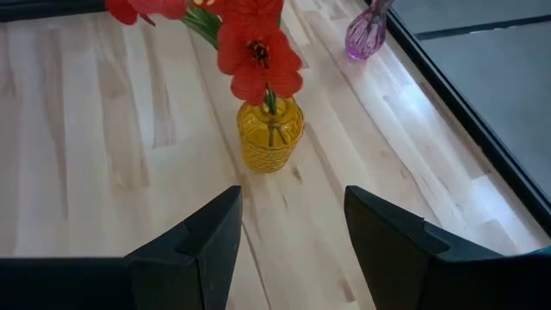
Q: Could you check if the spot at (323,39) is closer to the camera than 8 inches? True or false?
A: False
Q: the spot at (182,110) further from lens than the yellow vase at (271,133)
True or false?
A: True
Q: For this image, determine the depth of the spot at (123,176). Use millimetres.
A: 323 millimetres
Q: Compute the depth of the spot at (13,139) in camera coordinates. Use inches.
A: 12.9 inches
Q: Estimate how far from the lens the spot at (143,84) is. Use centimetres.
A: 38.9 centimetres
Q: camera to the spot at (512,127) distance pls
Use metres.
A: 1.633 metres
